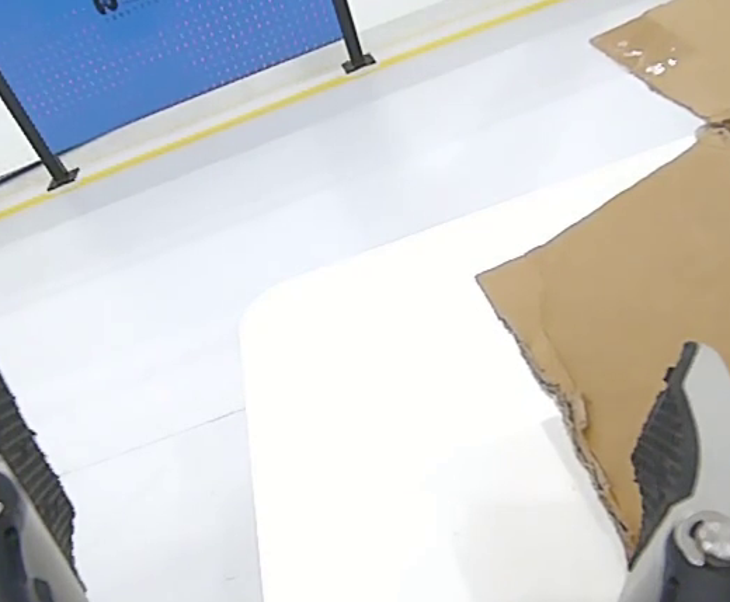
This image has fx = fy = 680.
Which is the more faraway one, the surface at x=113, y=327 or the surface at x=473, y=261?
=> the surface at x=113, y=327
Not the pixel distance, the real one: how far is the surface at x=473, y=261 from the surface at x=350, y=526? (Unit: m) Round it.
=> 0.24 m
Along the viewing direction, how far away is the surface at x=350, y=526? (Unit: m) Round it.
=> 0.38 m
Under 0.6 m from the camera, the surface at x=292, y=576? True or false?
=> true
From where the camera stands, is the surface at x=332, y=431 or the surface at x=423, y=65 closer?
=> the surface at x=332, y=431
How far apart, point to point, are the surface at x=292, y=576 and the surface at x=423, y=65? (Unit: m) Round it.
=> 2.53 m
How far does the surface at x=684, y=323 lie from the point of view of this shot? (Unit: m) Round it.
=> 0.24 m
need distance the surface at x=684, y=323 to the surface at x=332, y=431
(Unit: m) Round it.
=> 0.25 m
